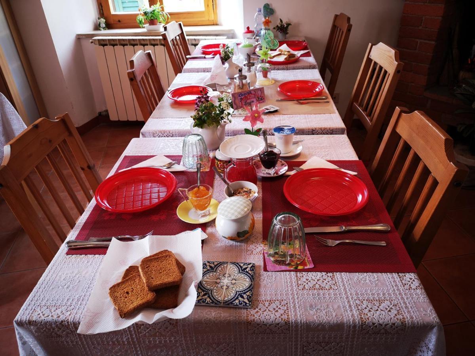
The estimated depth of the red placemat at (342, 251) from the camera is 115.8 cm.
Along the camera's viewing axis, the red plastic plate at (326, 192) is 136.1 cm out.
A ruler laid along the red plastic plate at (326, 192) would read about 22.3 cm.
